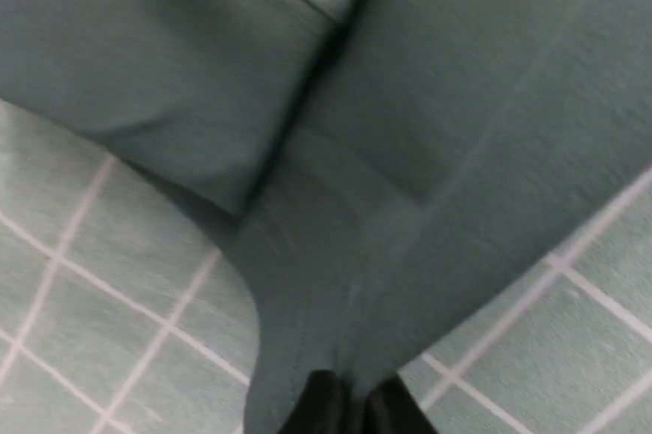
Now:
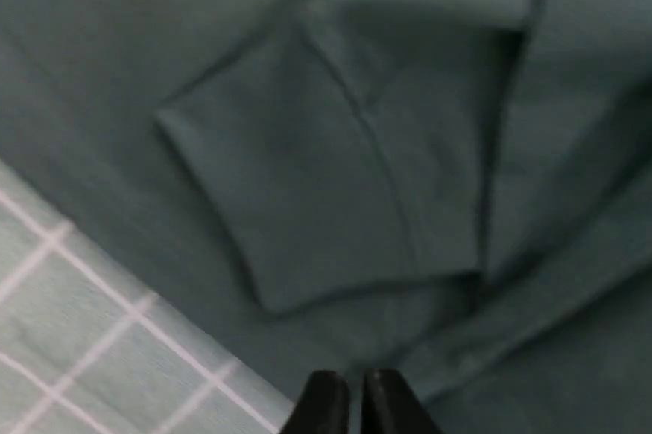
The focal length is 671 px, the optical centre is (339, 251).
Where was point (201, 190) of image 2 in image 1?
out of view
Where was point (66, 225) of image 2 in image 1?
out of view
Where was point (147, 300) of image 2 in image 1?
out of view
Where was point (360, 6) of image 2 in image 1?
out of view
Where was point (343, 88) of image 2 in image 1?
out of view
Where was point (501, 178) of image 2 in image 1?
out of view
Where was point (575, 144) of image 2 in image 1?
out of view
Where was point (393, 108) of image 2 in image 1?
out of view
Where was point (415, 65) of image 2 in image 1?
out of view
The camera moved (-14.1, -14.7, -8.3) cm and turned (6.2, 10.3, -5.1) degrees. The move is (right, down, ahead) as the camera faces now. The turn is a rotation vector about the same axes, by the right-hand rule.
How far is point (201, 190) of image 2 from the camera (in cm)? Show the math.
Match in image 1: out of view, so can't triangulate
Depth by eye: about 22.2 cm
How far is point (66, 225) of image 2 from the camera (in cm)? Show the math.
Match in image 1: out of view, so can't triangulate
Depth by eye: about 23.0 cm
